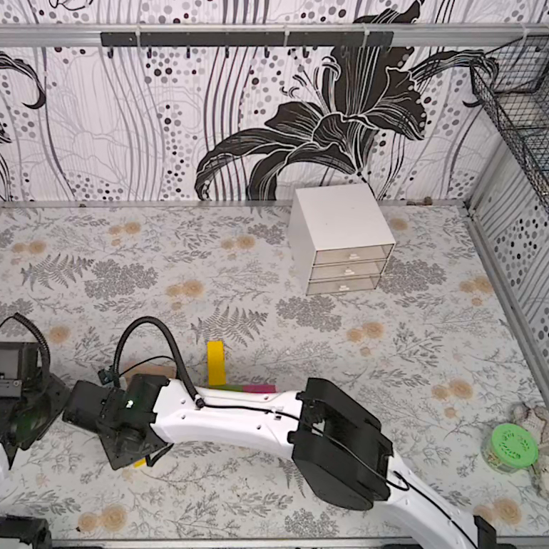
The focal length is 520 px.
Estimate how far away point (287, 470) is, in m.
0.848
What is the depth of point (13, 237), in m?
1.182
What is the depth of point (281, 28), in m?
0.937
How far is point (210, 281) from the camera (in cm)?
109.5
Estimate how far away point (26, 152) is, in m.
1.162
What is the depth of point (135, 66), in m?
1.011
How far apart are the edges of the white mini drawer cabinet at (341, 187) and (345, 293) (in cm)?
21.7
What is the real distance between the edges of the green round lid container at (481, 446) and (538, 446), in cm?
8.4
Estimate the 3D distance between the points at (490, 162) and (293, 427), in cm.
93.0
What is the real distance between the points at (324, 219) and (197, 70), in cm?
38.3
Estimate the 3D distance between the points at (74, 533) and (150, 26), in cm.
85.7
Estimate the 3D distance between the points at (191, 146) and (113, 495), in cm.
71.3
